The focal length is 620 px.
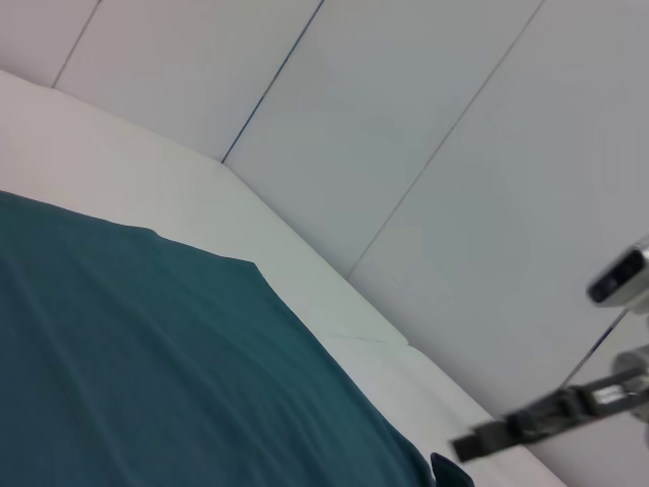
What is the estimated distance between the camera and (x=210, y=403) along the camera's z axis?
46.3 cm

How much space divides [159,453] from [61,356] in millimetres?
93

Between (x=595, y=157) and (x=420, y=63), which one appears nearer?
(x=595, y=157)

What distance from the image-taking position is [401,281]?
1.03 metres

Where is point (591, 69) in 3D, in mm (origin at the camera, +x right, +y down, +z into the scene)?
(394, -257, 927)

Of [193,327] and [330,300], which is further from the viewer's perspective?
[330,300]

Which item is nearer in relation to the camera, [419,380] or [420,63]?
[419,380]

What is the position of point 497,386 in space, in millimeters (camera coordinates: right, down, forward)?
(257, 213, 927)

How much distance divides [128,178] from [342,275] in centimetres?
42.6

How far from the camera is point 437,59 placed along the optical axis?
1061 millimetres

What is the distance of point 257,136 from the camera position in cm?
123.8

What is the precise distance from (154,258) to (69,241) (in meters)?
0.10

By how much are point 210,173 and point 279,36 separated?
0.29 m

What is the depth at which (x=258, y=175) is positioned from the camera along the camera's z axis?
1225 millimetres

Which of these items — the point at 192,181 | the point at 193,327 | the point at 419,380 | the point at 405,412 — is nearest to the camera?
the point at 193,327

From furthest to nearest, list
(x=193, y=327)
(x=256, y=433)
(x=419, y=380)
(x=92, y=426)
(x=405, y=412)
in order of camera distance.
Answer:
(x=419, y=380)
(x=405, y=412)
(x=193, y=327)
(x=256, y=433)
(x=92, y=426)

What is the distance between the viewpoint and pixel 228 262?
29.63 inches

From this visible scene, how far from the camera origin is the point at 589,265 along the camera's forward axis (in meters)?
0.89

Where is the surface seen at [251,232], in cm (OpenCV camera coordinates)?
(-11.3, -1.7, 95.6)

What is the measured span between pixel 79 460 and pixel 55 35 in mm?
763

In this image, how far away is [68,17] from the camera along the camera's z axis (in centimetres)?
91.2

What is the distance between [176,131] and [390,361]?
609 mm

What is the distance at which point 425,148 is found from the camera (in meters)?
1.05
